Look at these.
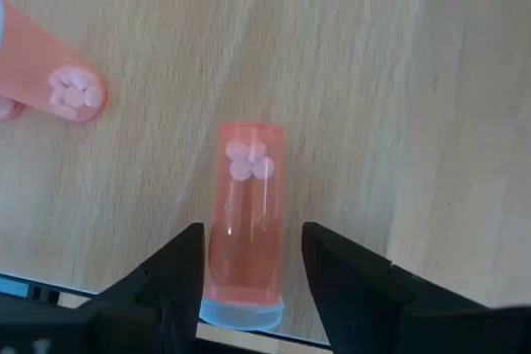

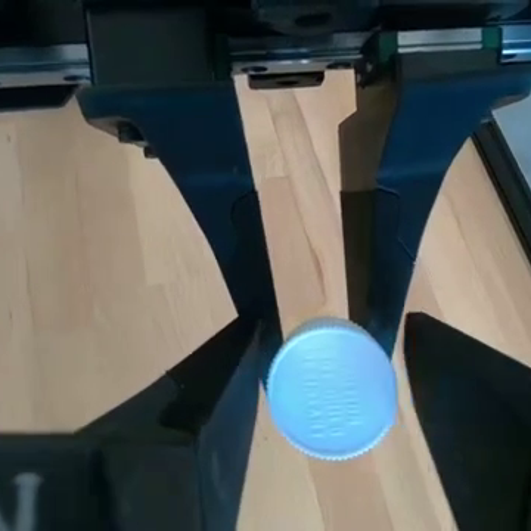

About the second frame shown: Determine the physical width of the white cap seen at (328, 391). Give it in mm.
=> About 26 mm across.
